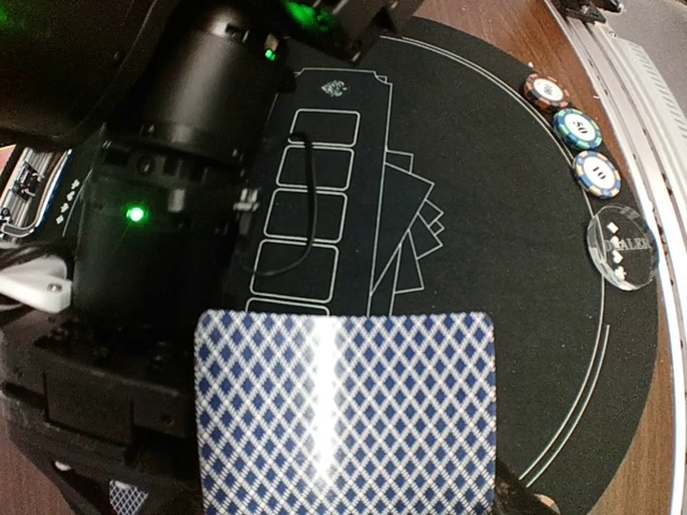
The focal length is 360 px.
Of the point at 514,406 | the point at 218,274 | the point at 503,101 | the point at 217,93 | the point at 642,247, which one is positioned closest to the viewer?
the point at 217,93

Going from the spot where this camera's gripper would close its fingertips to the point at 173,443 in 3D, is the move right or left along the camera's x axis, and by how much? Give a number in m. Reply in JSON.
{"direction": "left", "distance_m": 0.055}

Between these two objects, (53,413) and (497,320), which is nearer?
(53,413)

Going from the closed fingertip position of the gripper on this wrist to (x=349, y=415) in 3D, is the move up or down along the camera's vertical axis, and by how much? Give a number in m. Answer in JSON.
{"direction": "up", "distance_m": 0.025}

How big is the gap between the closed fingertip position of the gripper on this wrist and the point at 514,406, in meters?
0.114

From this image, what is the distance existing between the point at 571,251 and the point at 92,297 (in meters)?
0.242

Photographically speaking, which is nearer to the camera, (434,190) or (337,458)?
(337,458)

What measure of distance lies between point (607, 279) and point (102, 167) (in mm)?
260

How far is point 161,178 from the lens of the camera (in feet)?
0.286

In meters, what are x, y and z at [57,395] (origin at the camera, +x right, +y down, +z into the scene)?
(-0.077, 0.033, 0.068)

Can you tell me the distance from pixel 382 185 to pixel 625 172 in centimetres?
20.1

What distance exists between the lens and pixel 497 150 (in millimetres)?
227

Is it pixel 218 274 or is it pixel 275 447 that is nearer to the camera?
pixel 275 447

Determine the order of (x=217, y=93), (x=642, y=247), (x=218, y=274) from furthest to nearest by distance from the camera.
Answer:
(x=642, y=247) > (x=218, y=274) > (x=217, y=93)

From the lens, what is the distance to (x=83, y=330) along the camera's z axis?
0.279ft

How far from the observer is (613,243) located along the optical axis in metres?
0.195

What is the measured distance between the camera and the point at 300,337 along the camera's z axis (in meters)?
0.068

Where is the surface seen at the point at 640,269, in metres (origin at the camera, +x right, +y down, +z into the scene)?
(0.191, 0.001, 0.188)

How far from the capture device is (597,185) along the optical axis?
21.0cm

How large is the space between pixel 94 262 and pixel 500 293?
19.0 centimetres

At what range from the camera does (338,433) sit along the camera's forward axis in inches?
2.51

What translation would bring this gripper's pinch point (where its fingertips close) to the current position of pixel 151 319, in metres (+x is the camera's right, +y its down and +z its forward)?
(-0.060, -0.038, 0.001)

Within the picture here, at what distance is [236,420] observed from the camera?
2.45 inches

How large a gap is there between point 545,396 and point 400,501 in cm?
14.5

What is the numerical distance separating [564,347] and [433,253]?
9.4cm

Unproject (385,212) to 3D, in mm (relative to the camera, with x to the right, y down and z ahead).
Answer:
(19, -33, 211)

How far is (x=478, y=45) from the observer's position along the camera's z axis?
0.897 ft
